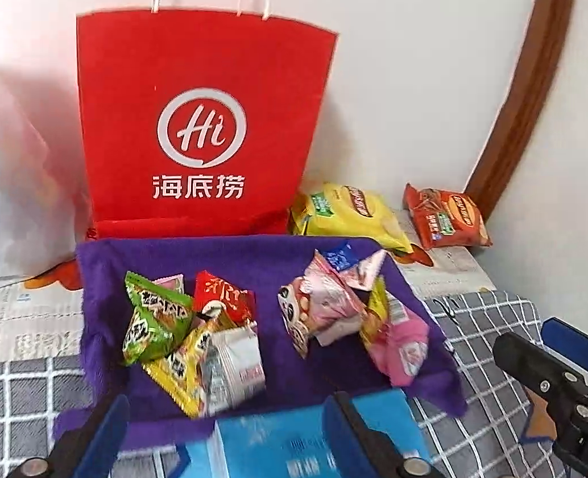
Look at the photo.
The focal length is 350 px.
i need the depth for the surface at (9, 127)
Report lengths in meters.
Roughly 0.228 m from the viewpoint.
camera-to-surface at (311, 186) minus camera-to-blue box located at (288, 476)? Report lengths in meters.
That's about 0.320 m.
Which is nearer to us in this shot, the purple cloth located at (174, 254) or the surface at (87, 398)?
The surface at (87, 398) sits closer.
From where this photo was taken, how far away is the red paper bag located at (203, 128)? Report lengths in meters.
Depth: 0.318 m.
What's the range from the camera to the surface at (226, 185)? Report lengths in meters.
I'd say 0.364 m.
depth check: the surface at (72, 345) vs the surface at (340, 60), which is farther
The farther one is the surface at (340, 60).
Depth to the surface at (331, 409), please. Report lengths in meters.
Somewhere near 0.103 m.
